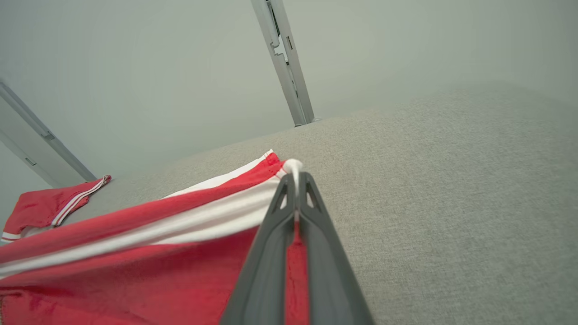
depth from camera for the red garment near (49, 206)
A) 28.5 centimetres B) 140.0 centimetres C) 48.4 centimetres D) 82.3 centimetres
C
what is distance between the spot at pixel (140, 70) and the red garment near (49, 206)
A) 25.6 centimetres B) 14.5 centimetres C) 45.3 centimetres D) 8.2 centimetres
C
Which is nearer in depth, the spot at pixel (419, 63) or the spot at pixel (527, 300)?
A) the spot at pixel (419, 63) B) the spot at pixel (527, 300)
B
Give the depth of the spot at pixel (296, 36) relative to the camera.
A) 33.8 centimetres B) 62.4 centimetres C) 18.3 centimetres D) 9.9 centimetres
B
